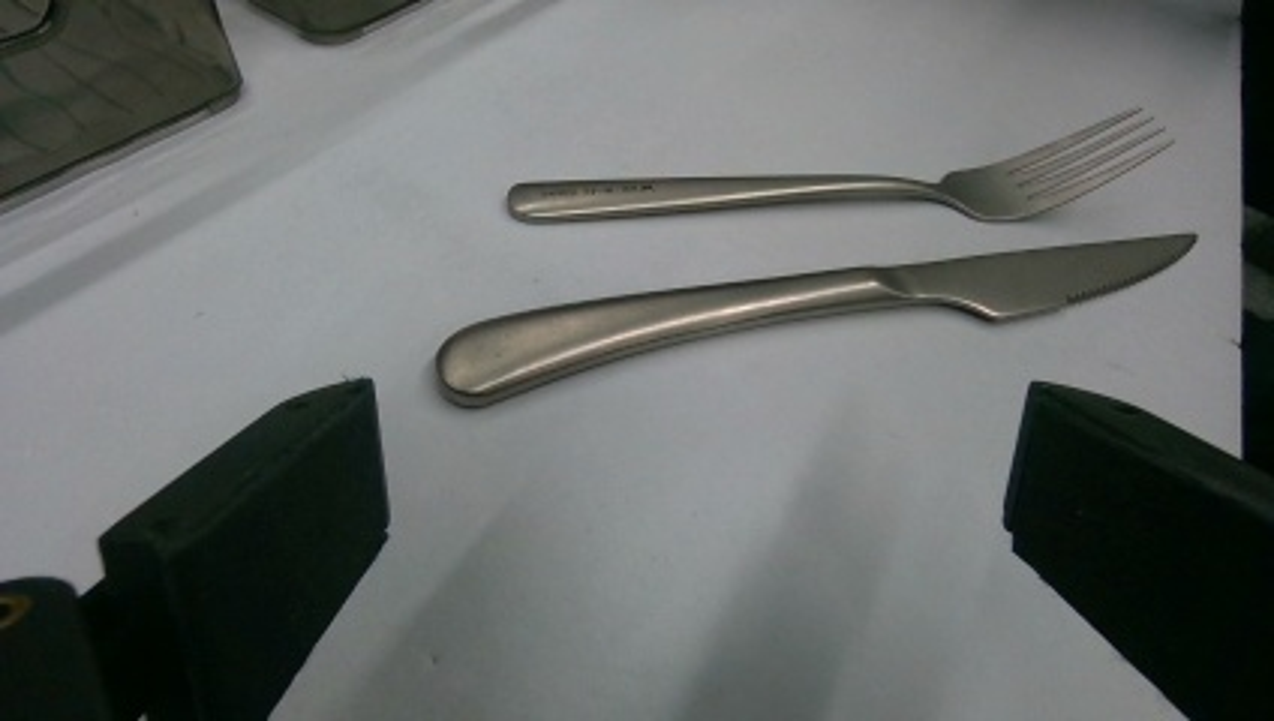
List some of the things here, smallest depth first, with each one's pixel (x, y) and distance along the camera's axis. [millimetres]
1. silver metal knife: [488, 362]; 138 mm
2. silver metal fork: [1053, 175]; 212 mm

